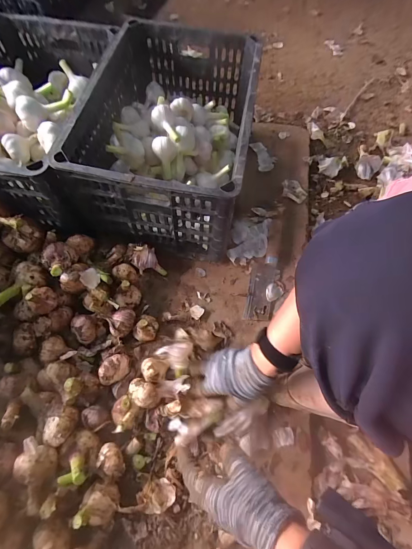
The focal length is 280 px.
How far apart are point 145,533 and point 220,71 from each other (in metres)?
0.86

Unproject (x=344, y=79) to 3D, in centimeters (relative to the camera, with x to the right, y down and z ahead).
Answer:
(45.5, -64.0, 92.4)

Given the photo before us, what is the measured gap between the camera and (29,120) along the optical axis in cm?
53.0

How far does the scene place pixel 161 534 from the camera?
0.39m

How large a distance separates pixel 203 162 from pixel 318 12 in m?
1.13

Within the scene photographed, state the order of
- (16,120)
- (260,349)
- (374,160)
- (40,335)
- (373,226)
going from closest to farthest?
(373,226) → (260,349) → (40,335) → (16,120) → (374,160)

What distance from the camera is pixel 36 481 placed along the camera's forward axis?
0.37m

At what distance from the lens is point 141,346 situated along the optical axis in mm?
525

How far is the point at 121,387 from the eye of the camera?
0.48 m

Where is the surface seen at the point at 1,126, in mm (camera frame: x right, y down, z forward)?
(-381, -276, 526)

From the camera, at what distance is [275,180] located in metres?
0.71

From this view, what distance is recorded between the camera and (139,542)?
0.39m

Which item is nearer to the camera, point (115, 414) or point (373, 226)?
point (373, 226)

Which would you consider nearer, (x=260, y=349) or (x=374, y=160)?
(x=260, y=349)

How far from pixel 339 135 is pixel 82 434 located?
36.15 inches

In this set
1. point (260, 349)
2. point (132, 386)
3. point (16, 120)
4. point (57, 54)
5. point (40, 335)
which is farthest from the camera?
point (57, 54)

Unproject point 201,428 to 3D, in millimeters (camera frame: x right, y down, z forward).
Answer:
(-7, 230, 421)

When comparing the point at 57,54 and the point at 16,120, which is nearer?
the point at 16,120

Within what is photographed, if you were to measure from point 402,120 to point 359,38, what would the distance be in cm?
50.3

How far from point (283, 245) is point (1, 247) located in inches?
22.03

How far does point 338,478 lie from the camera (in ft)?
1.46

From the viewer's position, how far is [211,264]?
60.8cm

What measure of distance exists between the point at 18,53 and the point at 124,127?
337 mm
